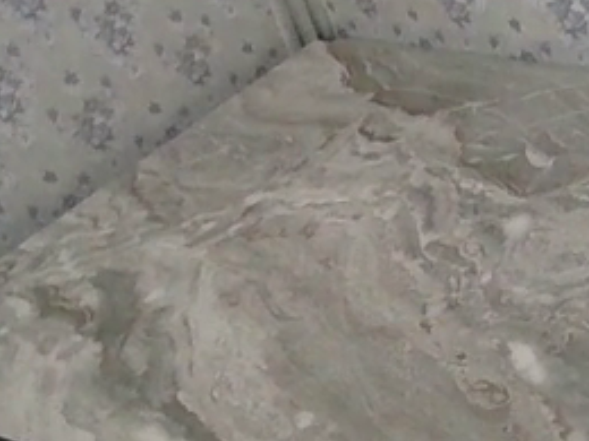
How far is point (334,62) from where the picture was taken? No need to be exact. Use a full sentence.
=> Point (334,62) appears at a camera distance of 0.79 m.
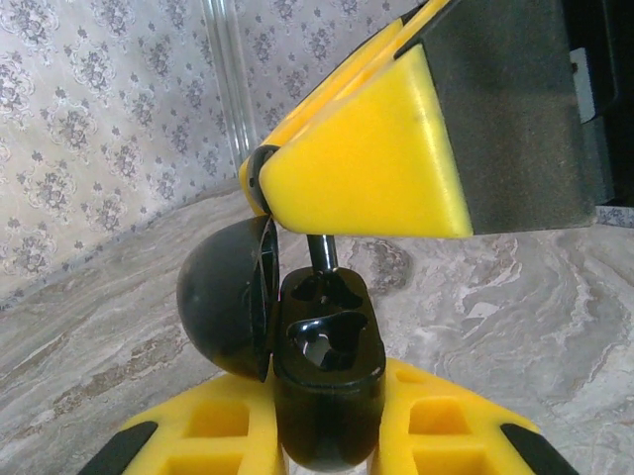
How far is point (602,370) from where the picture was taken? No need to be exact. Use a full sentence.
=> Point (602,370) appears at a camera distance of 0.32 m.
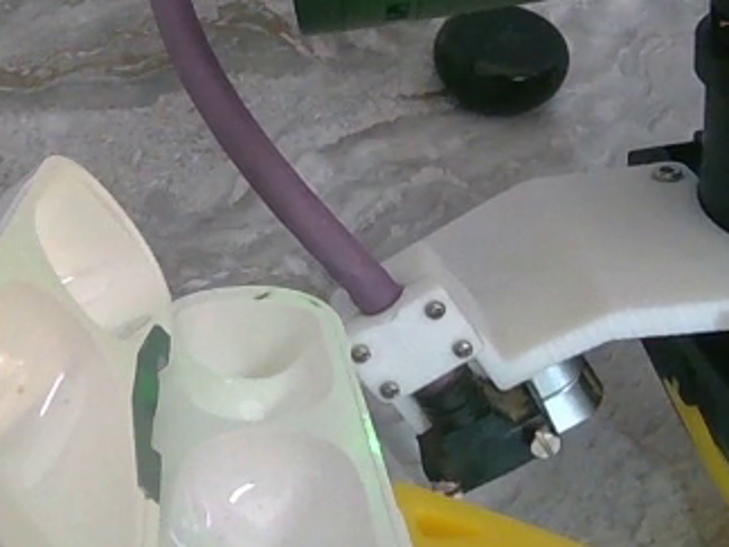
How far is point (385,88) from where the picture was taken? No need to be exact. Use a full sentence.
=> Point (385,88) appears at a camera distance of 0.33 m.
